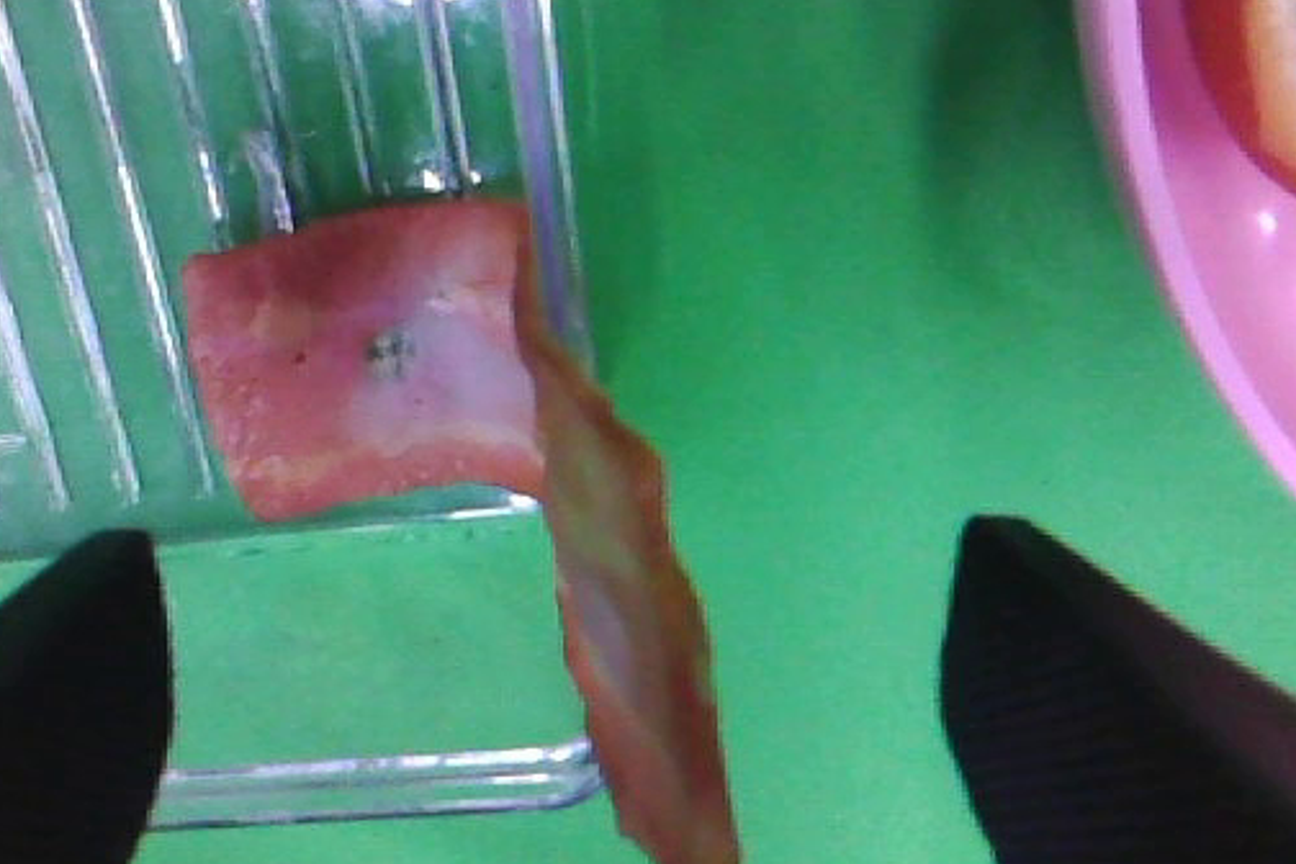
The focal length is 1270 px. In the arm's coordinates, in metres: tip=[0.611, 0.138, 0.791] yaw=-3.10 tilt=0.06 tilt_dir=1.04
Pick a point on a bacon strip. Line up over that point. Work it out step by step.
Bacon strip: at (381, 366)
Spot straight below the gripper: (561, 338)
Gap right in the image ≈ -0.024 m
Gap up in the image ≈ -0.004 m
Image right, in the arm's axes = (cos(yaw), sin(yaw)) = (cos(-3.10), sin(-3.10)) = (-0.999, -0.042)
Image up, in the arm's axes = (-sin(yaw), cos(yaw)) = (0.042, -0.999)
Move = gap right · image right + gap up · image up = -0.024 · (-0.999, -0.042) + (-0.004) · (0.042, -0.999) = (0.024, 0.005) m
Goal = tip + move = (0.611, 0.138) + (0.024, 0.005) = (0.635, 0.143) m
Length of the move = √(0.024² + 0.005²) = 0.025 m
Lined up already (within 0.02 m)? 0.025 ≥ 0.02, so no
